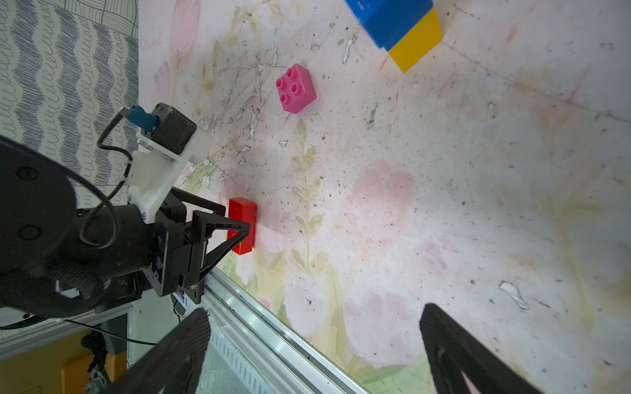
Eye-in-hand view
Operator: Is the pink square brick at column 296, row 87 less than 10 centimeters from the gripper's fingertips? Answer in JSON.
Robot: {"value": false}
